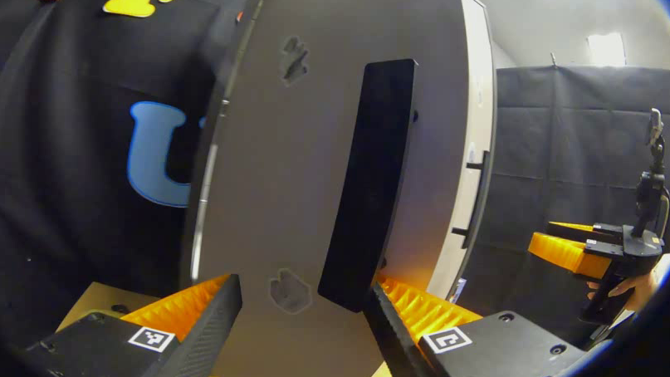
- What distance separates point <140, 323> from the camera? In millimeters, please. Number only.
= 72
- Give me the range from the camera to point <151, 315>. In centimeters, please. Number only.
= 8.1
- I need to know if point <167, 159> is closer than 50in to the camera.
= yes
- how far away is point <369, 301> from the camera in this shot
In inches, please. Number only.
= 5.0
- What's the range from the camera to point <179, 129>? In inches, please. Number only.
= 25.9
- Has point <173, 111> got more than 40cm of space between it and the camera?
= yes
